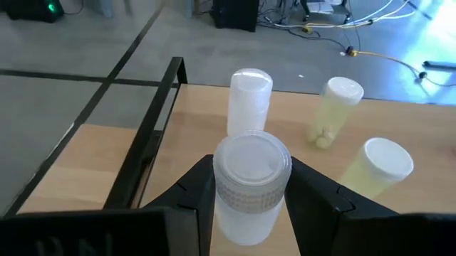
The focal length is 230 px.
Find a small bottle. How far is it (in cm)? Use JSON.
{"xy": [343, 93], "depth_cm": 17.0}
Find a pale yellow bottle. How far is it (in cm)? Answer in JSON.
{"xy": [380, 168], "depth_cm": 12.6}
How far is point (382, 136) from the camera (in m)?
0.225
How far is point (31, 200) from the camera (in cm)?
30.6
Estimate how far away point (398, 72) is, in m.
2.224
